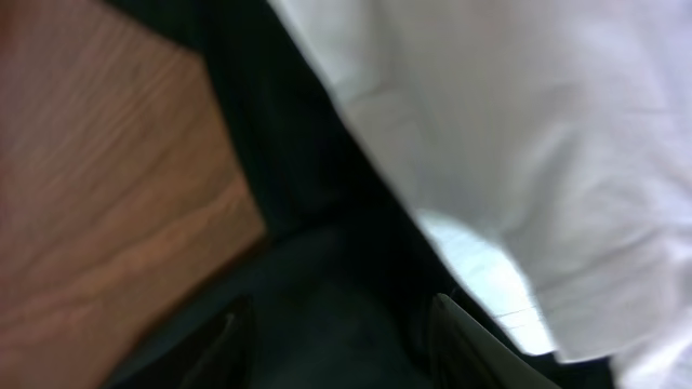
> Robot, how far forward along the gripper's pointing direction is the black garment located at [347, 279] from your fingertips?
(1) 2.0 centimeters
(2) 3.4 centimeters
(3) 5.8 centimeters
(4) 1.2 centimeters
(3)
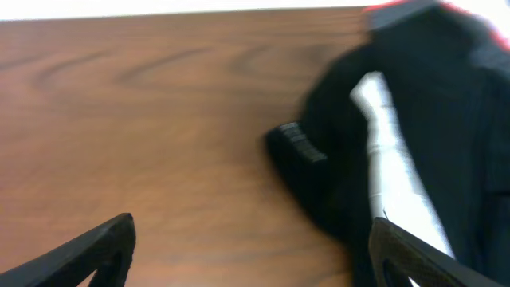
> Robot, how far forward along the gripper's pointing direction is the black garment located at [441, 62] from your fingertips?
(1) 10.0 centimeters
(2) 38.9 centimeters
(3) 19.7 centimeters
(3)
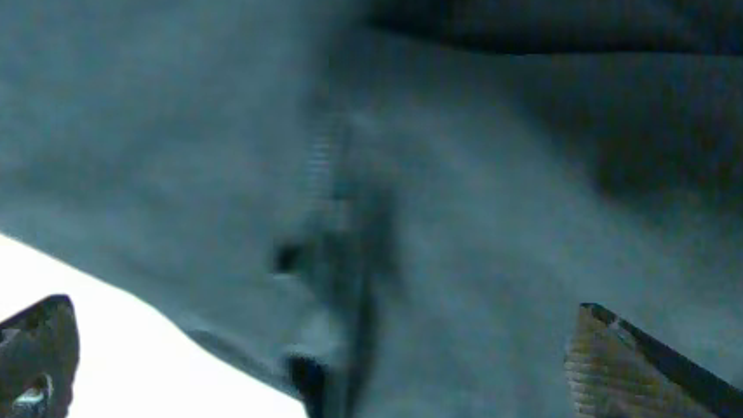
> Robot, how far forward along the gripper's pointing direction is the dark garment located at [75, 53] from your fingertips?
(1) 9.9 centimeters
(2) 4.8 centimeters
(1)
